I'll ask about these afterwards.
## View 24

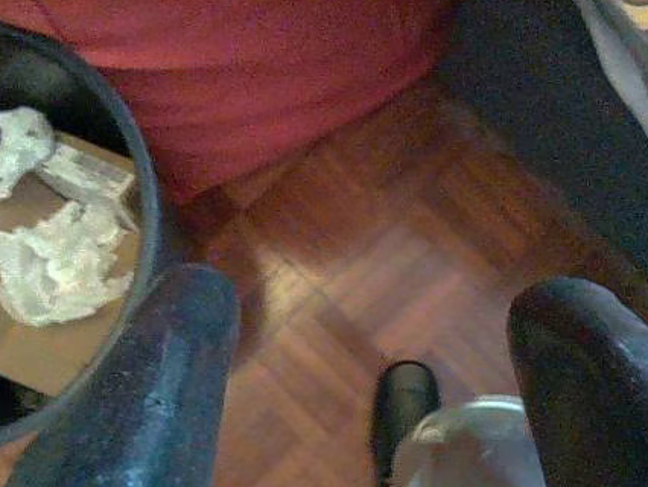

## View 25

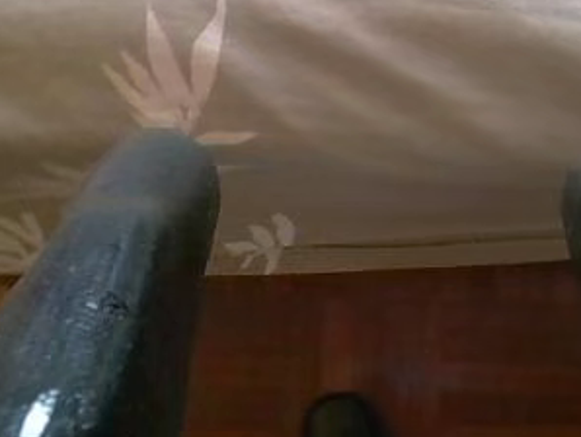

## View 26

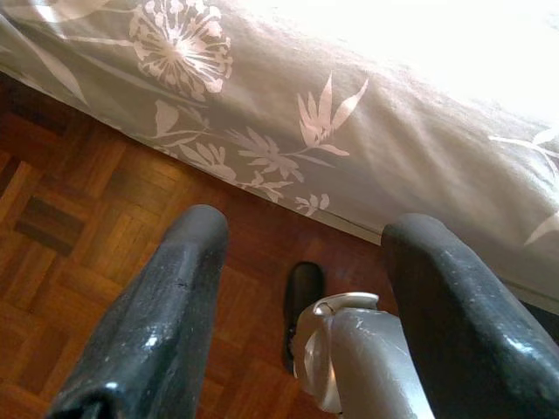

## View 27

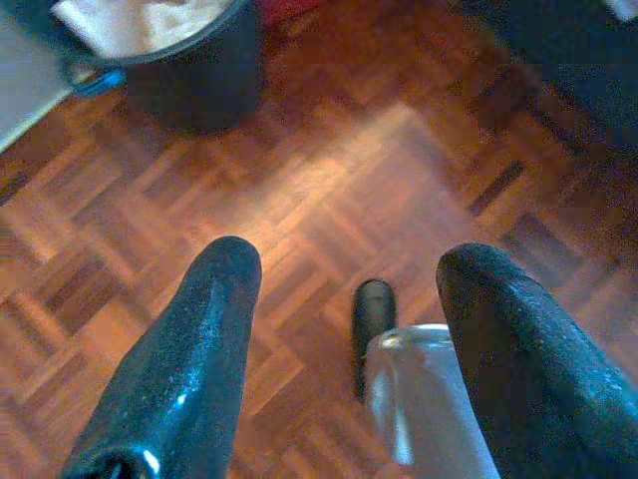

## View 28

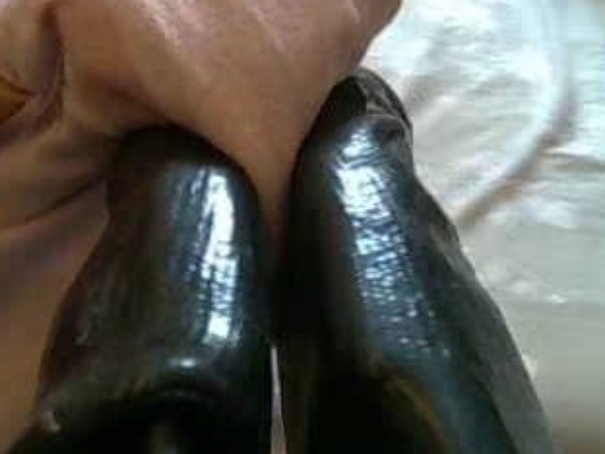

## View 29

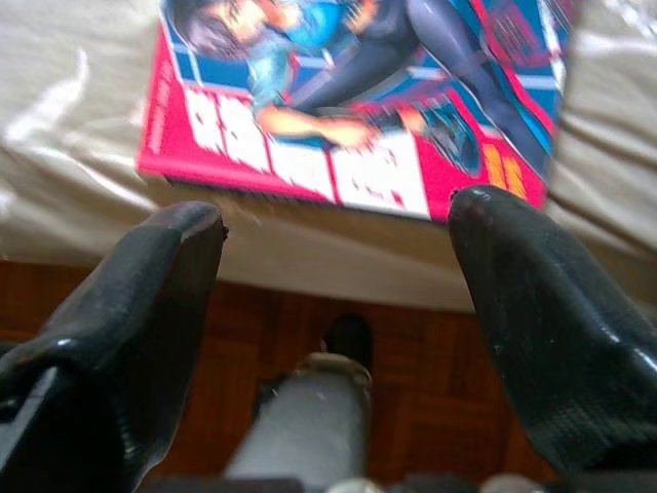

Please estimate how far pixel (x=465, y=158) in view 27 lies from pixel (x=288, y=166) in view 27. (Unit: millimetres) 307
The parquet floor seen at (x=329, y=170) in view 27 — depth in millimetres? 696
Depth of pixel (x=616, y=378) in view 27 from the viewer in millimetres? 56
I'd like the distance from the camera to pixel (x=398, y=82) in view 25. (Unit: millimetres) 288
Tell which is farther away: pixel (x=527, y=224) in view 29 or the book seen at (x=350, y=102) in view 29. book seen at (x=350, y=102) in view 29
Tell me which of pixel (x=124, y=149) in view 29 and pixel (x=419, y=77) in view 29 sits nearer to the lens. pixel (x=419, y=77) in view 29
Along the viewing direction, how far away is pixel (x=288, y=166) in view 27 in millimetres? 701
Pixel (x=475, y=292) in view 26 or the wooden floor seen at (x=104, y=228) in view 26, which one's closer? pixel (x=475, y=292) in view 26
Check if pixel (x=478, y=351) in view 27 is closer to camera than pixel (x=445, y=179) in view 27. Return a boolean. True
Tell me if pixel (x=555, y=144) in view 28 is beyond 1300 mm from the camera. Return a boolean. False
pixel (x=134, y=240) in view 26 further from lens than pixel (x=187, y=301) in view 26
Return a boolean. True
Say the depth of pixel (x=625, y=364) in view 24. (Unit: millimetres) 72
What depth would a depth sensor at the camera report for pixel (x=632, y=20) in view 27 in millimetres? 506
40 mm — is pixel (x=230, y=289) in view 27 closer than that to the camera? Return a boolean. False
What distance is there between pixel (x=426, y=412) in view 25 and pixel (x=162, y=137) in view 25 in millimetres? 646
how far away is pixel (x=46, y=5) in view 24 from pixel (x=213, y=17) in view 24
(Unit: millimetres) 105
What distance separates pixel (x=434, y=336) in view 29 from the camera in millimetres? 836
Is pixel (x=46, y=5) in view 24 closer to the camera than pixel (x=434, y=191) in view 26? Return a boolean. False
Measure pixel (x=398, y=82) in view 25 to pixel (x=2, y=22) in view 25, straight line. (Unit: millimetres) 147
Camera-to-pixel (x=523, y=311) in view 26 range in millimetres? 60
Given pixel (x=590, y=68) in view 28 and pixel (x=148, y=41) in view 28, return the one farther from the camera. pixel (x=590, y=68) in view 28
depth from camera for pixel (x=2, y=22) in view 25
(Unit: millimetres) 287
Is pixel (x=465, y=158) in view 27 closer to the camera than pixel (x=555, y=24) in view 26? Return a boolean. False
